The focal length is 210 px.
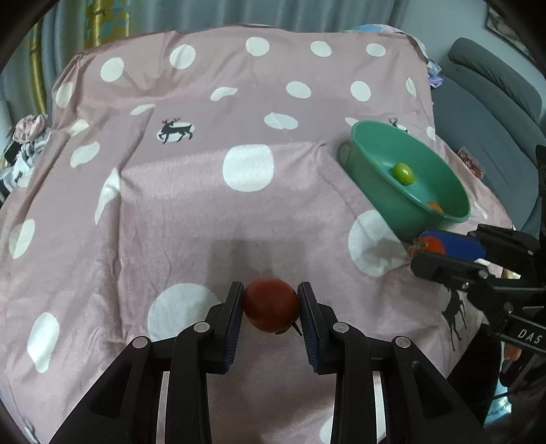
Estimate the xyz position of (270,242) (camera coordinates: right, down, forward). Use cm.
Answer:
(-0.1, 0.9, 21.0)

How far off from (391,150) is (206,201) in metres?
0.312

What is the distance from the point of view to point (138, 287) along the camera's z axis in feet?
0.510

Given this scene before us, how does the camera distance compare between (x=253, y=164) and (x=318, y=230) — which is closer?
(x=318, y=230)

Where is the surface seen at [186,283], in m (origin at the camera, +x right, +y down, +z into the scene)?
(-0.075, 0.044, 0.172)

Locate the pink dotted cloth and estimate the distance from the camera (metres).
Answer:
[191,212], 0.218 metres

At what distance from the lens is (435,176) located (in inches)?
10.70

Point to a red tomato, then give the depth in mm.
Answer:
[270,303], 101 mm

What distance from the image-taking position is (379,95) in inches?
18.74

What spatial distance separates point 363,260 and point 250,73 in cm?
51.9

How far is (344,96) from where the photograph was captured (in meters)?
0.488

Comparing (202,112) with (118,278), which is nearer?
(118,278)

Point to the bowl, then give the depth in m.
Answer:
[382,184], 0.196 m

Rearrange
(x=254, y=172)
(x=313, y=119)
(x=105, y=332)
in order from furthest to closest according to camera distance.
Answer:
(x=313, y=119)
(x=254, y=172)
(x=105, y=332)

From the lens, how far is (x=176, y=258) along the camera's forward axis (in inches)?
7.25

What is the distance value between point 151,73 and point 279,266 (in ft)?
1.757

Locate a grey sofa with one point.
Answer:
(494, 102)

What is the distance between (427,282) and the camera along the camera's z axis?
15.6cm

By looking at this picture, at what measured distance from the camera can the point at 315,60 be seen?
1.475ft

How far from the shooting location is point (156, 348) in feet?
0.213

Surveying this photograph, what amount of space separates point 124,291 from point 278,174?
22.3 centimetres
